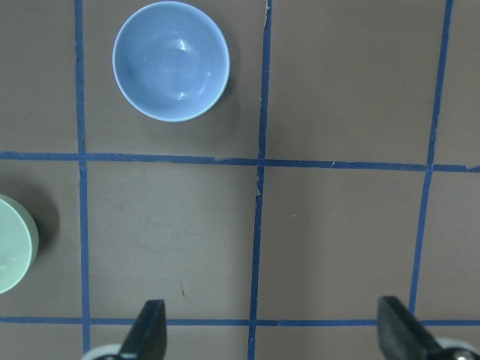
> How distant is the green bowl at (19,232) from the gripper fingertips? Reply in plain English.
Around 17.2 inches, I'd say.
